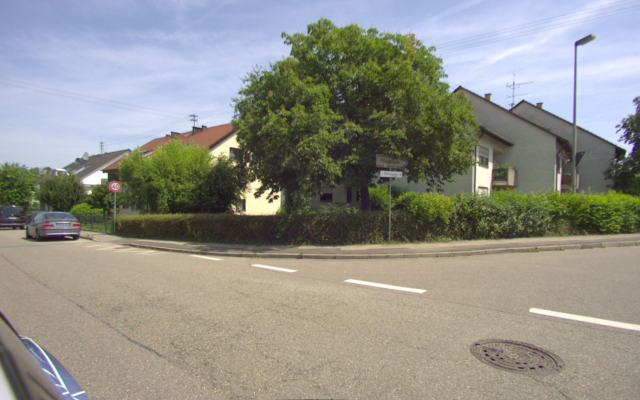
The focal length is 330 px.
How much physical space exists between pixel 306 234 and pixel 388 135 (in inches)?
174

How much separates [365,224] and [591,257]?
6464 millimetres

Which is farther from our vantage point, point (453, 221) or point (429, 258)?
point (453, 221)

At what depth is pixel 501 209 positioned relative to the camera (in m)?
12.6

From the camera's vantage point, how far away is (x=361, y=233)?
38.4ft

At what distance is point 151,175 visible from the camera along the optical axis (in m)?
24.3

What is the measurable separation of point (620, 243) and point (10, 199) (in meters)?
68.4

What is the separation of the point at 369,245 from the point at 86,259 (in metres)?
8.84

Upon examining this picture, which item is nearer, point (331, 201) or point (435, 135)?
point (435, 135)

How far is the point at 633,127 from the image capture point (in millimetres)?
27810

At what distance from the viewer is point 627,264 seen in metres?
8.13

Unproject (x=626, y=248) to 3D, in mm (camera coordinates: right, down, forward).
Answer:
(10592, 1625, 11296)

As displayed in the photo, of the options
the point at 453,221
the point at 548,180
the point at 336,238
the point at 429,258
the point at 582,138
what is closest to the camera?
the point at 429,258

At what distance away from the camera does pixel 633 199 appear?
15.1 m

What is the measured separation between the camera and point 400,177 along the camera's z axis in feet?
38.6

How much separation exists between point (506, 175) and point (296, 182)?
18.7m

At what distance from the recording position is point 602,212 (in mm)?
14309

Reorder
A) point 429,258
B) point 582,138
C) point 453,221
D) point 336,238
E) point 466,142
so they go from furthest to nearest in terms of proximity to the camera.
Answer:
point 582,138
point 466,142
point 453,221
point 336,238
point 429,258

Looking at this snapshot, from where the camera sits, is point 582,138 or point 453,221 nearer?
point 453,221

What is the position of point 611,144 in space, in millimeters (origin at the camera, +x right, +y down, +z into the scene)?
(25764, -4629, 28894)

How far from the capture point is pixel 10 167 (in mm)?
51514

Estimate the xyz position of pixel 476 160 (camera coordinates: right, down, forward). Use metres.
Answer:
(6.76, -1.58, 13.97)

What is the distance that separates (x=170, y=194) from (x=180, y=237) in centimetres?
1574
